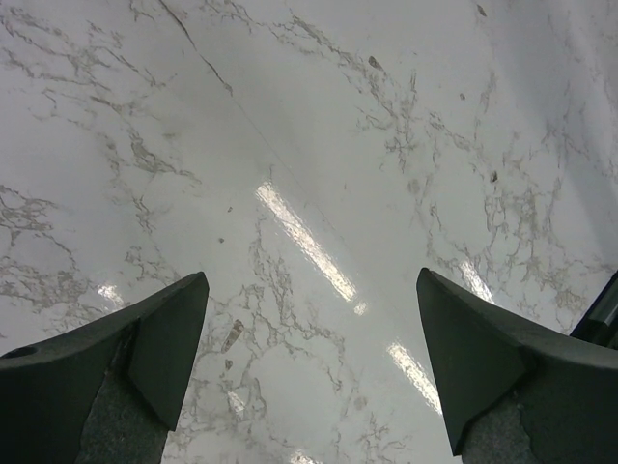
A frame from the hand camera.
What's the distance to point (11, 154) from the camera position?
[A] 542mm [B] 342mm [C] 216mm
[C]
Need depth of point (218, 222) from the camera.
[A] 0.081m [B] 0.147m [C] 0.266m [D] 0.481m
[C]
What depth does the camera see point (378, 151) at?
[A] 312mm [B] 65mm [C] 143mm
[A]
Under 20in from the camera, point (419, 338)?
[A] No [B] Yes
[B]
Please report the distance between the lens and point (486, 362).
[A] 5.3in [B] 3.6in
[B]
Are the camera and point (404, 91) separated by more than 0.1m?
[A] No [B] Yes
[B]
